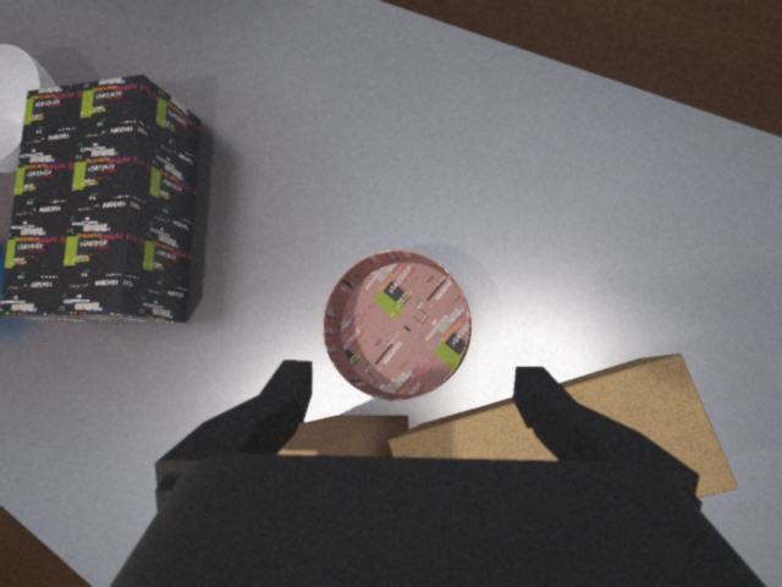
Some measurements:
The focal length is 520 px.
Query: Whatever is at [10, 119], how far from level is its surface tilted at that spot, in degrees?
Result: 46 degrees
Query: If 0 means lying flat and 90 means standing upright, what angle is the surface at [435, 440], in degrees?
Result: 0 degrees
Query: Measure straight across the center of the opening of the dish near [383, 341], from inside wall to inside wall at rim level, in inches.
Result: 4 in
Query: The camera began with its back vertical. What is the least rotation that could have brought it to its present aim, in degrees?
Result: 74 degrees
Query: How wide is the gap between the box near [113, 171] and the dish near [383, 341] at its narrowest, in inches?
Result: 5 in
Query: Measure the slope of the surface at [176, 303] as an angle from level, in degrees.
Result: 90 degrees
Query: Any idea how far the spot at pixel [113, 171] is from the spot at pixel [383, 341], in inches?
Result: 9 in
